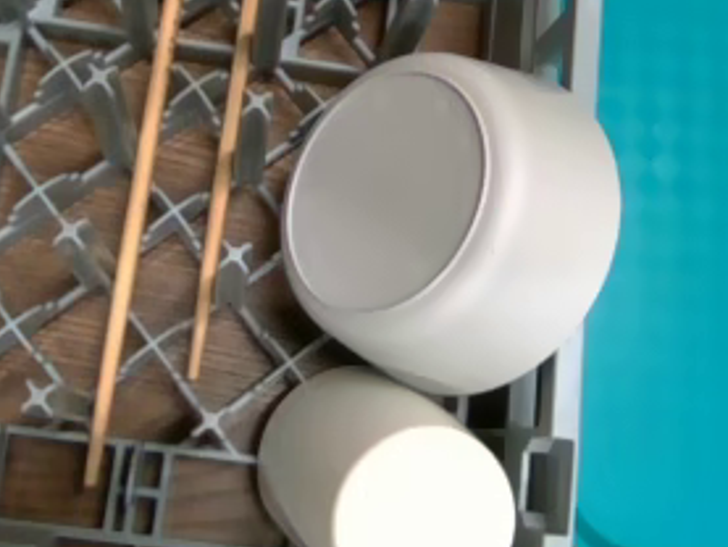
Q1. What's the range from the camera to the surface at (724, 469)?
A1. 38.0 centimeters.

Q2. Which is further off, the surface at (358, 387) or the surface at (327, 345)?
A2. The surface at (327, 345).

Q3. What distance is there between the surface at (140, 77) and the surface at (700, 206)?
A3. 26.0 centimeters.

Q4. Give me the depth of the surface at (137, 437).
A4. 33.3 centimeters.

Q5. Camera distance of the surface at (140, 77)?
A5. 36.4 centimeters.

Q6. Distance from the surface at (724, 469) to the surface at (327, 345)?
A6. 18.4 centimeters.

